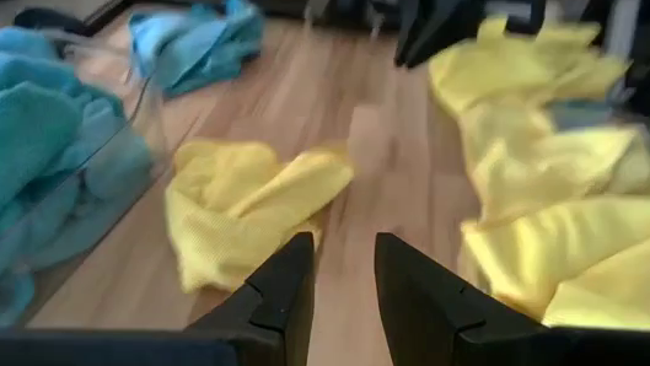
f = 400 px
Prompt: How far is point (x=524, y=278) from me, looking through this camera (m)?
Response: 0.221

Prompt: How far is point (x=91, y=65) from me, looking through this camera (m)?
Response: 0.519

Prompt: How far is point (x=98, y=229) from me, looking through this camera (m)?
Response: 0.334

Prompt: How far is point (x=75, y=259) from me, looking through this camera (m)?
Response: 0.322

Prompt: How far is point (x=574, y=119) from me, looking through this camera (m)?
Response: 0.469

